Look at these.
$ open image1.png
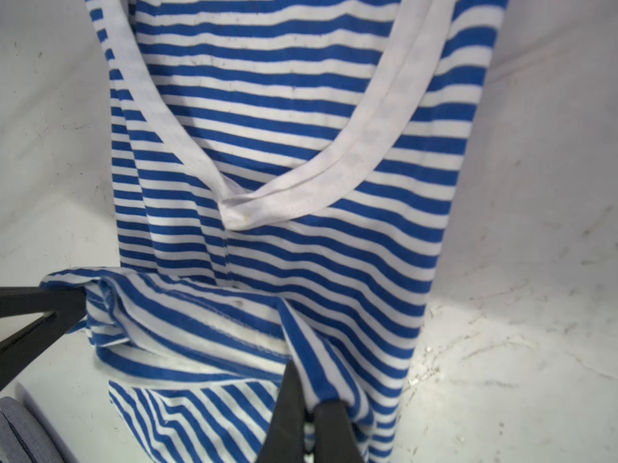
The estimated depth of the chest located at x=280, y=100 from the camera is 115 mm.
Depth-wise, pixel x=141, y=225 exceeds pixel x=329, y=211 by 50 mm.
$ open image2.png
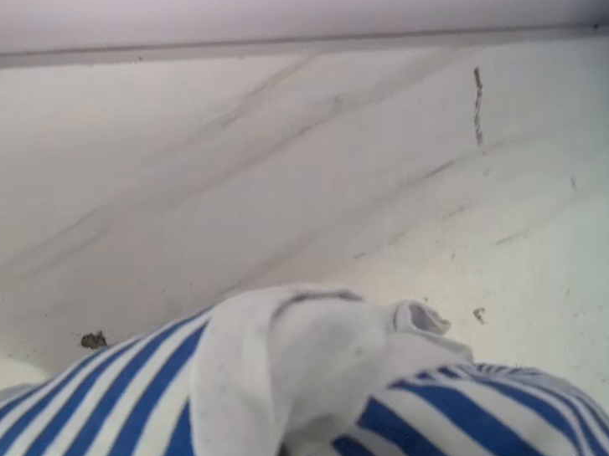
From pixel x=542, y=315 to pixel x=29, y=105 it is 514 mm.
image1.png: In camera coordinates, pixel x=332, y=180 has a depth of 112 mm.
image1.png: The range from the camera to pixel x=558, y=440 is 106 mm.
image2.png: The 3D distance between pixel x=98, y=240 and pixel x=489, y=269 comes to 329 mm.
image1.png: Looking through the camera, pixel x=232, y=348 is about 107 mm away.
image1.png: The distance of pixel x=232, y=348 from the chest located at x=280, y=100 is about 102 mm.
